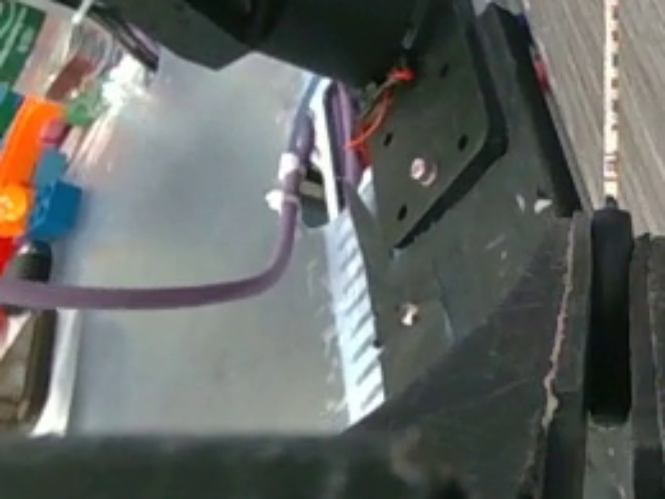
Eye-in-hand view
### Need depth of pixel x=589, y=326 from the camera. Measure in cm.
10.9 centimeters

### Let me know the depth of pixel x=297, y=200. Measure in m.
0.519 meters

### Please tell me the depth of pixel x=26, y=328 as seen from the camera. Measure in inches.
33.3 inches

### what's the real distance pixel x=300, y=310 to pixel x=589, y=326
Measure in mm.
391 millimeters

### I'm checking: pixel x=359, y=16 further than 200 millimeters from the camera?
Yep

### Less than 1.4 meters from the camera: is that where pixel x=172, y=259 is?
Yep

